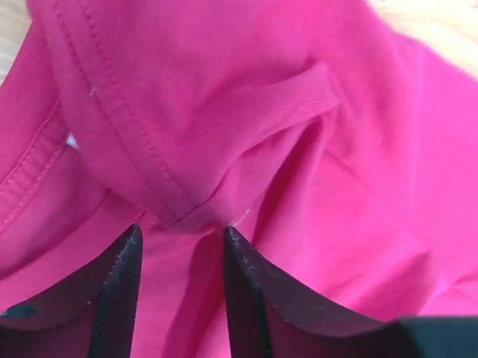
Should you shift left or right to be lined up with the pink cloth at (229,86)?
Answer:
Right.
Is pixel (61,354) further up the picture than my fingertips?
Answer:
No.
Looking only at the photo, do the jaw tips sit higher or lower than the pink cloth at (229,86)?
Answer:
Lower.
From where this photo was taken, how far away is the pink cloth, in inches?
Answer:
5.6 in.
